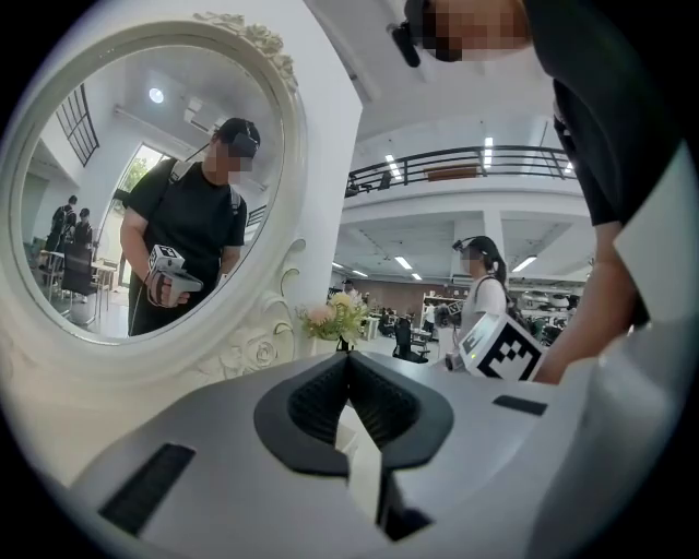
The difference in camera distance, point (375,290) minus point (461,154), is 2.92 m.
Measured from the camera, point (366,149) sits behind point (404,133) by 0.75 m.
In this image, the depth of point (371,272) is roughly 5.09 m.
